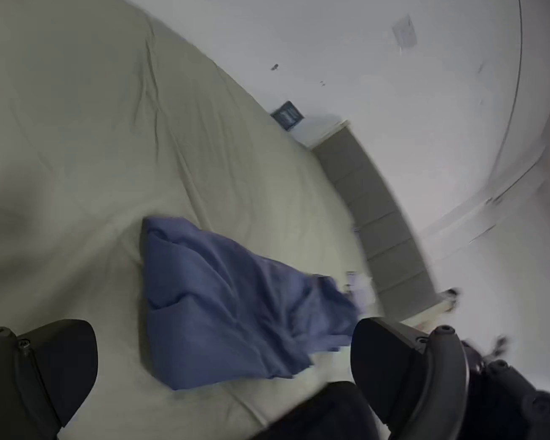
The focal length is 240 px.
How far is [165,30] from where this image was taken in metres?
0.499

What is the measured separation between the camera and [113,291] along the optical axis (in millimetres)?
139

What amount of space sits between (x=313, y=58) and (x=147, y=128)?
1.131 metres

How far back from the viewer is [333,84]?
121.7 centimetres

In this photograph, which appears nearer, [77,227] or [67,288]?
[67,288]

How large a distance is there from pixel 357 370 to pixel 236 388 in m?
0.170

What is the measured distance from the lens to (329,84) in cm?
120.8

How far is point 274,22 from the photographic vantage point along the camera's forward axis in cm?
83.6

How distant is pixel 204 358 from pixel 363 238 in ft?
3.599

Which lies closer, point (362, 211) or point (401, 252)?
point (401, 252)

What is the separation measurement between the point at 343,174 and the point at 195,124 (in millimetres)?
1077

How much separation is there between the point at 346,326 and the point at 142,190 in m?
0.386

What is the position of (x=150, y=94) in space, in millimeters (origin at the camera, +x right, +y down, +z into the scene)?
(-178, -188, 290)

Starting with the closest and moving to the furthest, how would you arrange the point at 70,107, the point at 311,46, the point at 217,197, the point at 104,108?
1. the point at 70,107
2. the point at 104,108
3. the point at 217,197
4. the point at 311,46

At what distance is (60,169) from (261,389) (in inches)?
11.64

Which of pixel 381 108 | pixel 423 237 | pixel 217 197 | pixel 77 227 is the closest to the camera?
pixel 77 227

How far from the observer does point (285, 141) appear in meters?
0.993

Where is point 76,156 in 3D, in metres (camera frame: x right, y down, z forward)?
(-0.167, -0.054, 0.150)

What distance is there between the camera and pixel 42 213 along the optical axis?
0.109m

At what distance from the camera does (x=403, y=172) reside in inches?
88.55

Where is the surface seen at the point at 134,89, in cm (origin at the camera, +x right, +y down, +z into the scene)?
(-18.9, -18.6, 26.1)

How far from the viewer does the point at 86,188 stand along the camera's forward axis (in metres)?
0.150
